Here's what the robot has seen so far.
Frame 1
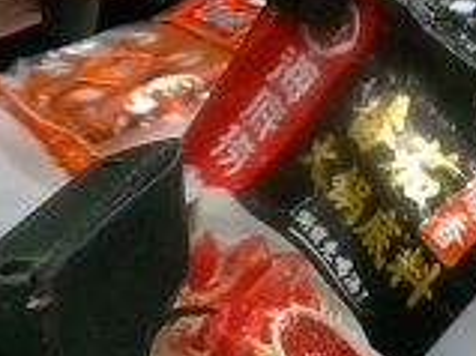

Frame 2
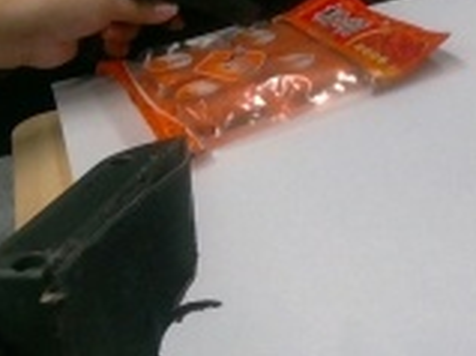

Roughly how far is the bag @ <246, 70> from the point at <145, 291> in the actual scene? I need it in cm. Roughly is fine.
46
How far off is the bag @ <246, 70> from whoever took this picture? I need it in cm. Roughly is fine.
53
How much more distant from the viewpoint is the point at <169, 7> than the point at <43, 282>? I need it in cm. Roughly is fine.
49
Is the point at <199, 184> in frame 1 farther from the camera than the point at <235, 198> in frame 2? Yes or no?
No
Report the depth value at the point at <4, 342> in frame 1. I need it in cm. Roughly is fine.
7
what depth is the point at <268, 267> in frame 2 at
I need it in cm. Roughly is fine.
37
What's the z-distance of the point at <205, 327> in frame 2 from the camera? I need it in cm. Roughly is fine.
35
